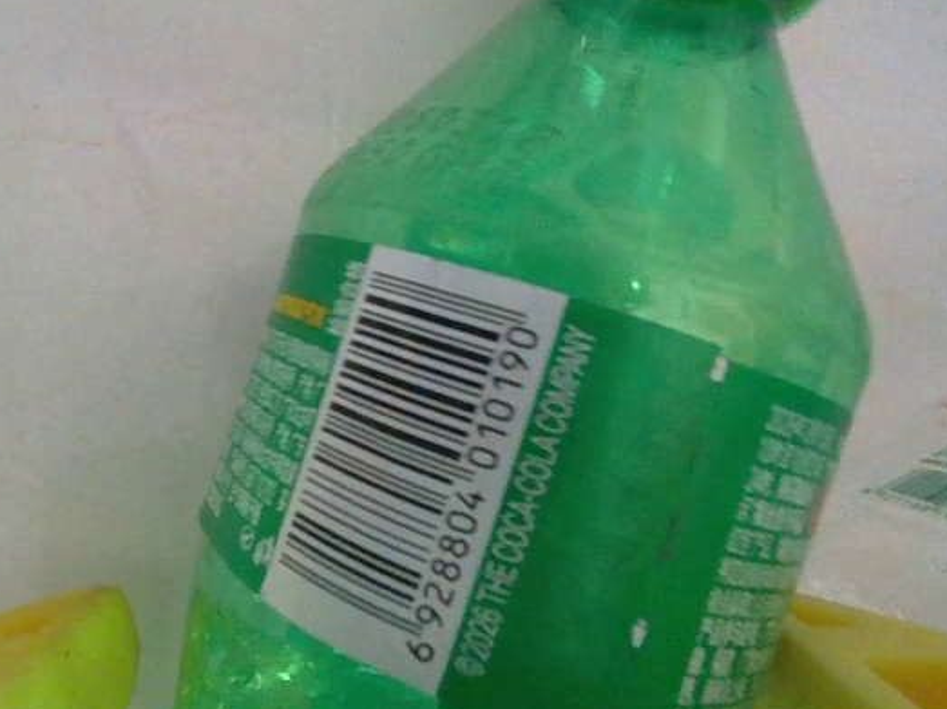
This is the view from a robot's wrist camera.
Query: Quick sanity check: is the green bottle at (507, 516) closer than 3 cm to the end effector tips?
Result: No
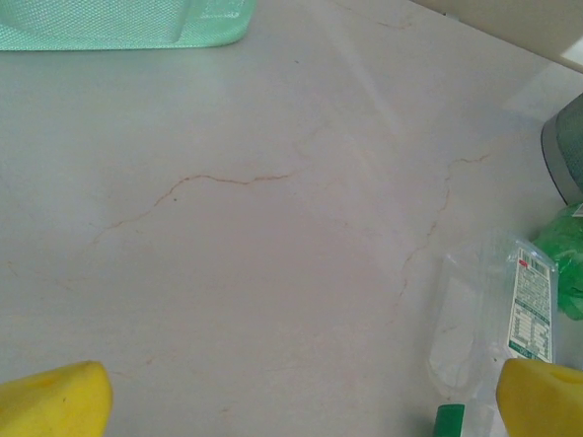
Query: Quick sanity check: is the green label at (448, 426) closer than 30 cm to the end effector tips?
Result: Yes
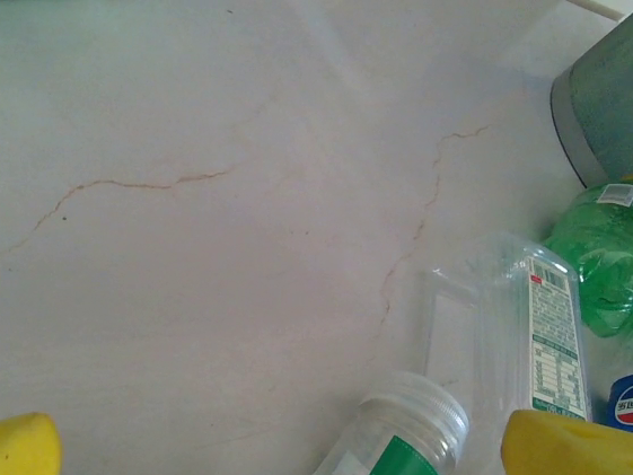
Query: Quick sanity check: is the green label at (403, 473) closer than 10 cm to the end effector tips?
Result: Yes
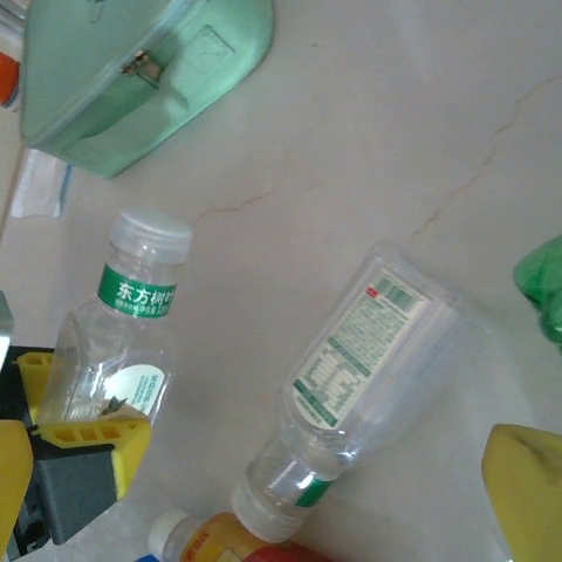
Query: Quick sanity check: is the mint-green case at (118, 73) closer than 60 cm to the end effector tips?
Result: Yes
